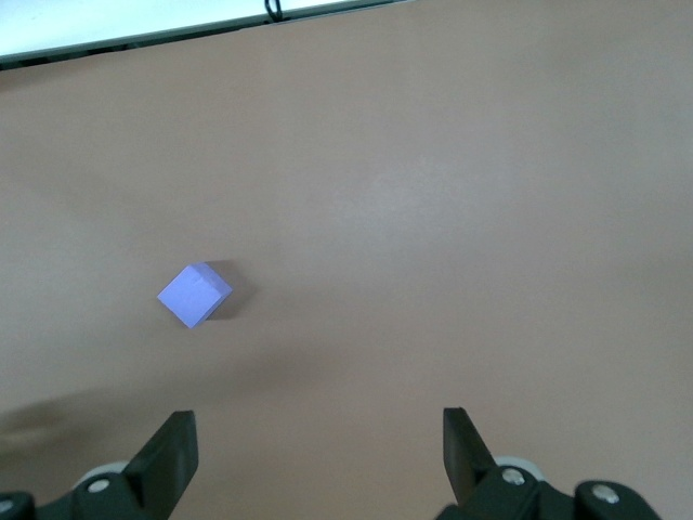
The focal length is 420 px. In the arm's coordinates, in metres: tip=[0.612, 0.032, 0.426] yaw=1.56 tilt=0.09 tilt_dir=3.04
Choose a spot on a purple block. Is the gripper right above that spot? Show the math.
Purple block: pixel (198, 289)
Where the gripper would land: (336, 296)
Error right in the image ≈ -0.172 m
Error up in the image ≈ 0.017 m
Image right, in the arm's axes = (cos(yaw), sin(yaw)) = (cos(1.56), sin(1.56)) = (0.011, 1.000)
Image up, in the arm's axes = (-sin(yaw), cos(yaw)) = (-1.000, 0.011)
Move = error right × image right + error up × image up = -0.172 × (0.011, 1.000) + 0.017 × (-1.000, 0.011) = (-0.019, -0.172) m
Goal = tip + move = (0.612, 0.032) + (-0.019, -0.172) = (0.593, -0.140) m
Distance to move = √((-0.019)² + (-0.172)²) = 0.173 m
Lined up (within 0.02 m)? 0.173 ≥ 0.02, so no
